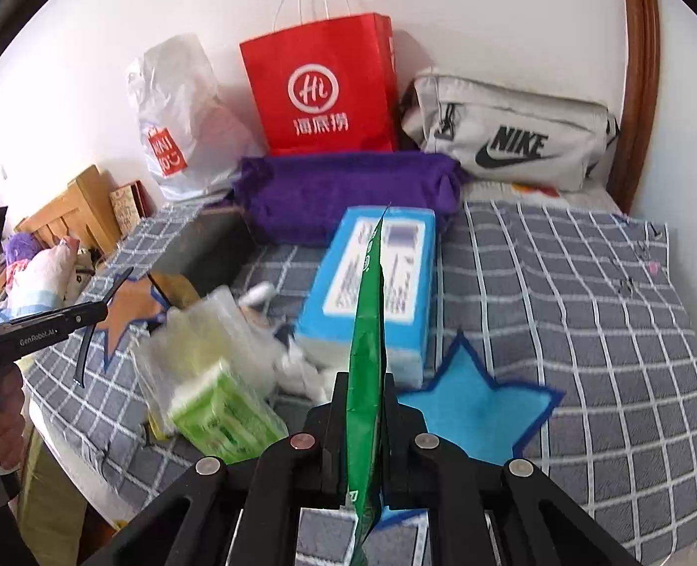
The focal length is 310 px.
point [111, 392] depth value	25.0 cm
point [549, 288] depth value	25.6 cm
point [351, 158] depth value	47.5 cm
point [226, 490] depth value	6.0 cm
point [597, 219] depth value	33.1 cm
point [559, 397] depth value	18.0 cm
